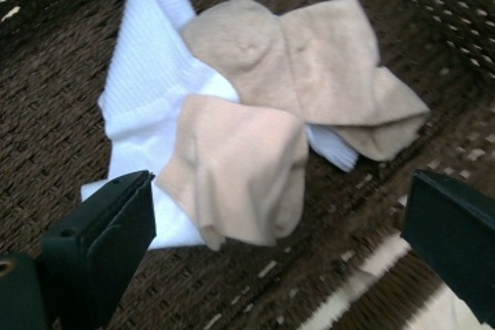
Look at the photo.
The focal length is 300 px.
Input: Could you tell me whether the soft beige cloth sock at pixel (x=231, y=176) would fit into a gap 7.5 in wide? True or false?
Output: true
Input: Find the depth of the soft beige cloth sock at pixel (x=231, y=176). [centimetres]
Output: 15.9 cm
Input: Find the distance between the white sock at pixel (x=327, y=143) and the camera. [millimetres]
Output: 211 mm
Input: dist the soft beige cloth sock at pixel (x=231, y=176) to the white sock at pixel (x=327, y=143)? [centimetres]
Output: 8.5 cm
